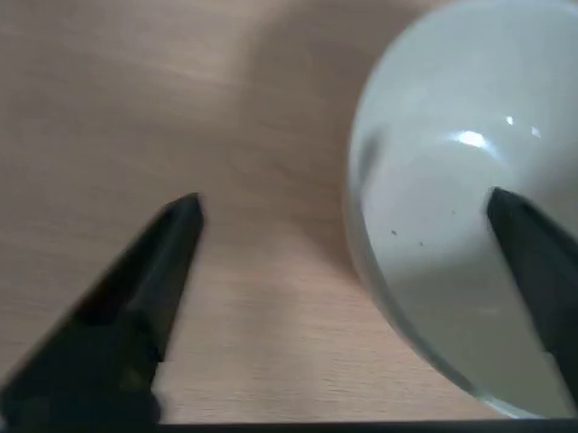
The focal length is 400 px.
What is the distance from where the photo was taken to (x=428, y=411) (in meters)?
0.144

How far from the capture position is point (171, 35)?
6.60 inches

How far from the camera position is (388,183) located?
0.162m

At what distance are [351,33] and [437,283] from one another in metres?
0.120

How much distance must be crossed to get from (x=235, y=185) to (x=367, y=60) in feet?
0.283

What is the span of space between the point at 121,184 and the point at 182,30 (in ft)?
0.235

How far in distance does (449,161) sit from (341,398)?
10.8 cm

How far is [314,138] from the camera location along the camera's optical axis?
165 mm

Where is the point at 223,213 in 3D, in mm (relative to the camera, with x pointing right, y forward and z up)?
(-25, 152, 1)

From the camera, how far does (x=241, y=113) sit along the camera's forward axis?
0.163 m

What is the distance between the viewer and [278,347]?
0.466ft

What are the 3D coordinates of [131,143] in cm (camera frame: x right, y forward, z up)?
(-5.9, 15.3, 2.8)

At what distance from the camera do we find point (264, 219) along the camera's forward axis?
0.153 meters

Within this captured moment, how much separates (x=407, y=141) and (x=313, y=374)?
10.0 cm

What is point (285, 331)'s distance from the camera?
14.4 cm

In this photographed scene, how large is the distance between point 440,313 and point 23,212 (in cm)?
15.7

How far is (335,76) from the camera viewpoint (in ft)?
0.572

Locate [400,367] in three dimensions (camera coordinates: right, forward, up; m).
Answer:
(0.043, 0.146, -0.058)
